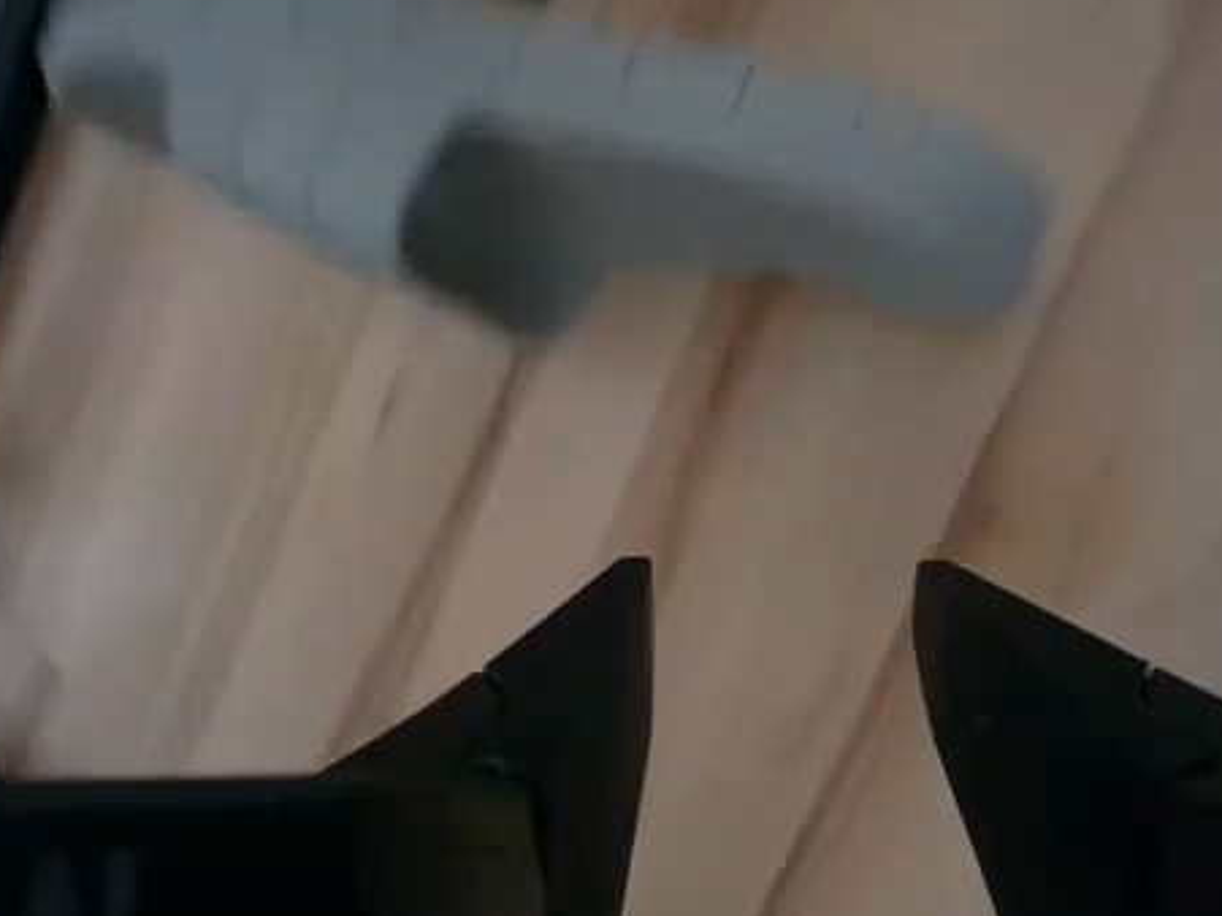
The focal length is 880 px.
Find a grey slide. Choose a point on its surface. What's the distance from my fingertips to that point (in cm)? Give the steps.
Where the fingertips would meet: at (786, 606), depth ≈ 11.0 cm
Grey slide: at (497, 155), depth ≈ 19.3 cm
Ahead = object depth - fingertip depth = 19.3 - 11.0 = 8.3 cm
Right of the fingertips ≈ -5.6 cm
Down from the fingertips ≈ -8.5 cm
Total distance = √(ahead² + right² + down²) = √(8.3² + (-5.6)² + (-8.5)²) = 13.1 cm
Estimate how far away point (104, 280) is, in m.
0.342
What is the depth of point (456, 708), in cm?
6.8
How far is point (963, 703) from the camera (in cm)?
8.9
